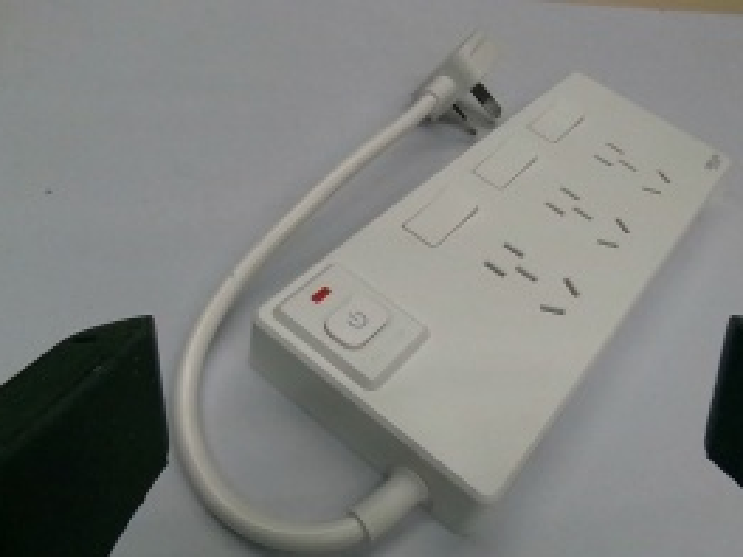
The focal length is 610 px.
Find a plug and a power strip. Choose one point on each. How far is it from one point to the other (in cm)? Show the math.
Plug: at (460, 71), depth ≈ 26.2 cm
Power strip: at (432, 341), depth ≈ 18.3 cm
Gap in the image plane ≈ 11.7 cm
Depth gap = 26.2 − 18.3 = 7.9 cm
Distance = √(gap in the image plane² + depth gap²) = √(11.7² + 7.9²) = 14.1 cm
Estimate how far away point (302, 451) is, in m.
0.18
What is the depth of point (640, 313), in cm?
24.2
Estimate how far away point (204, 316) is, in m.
0.19
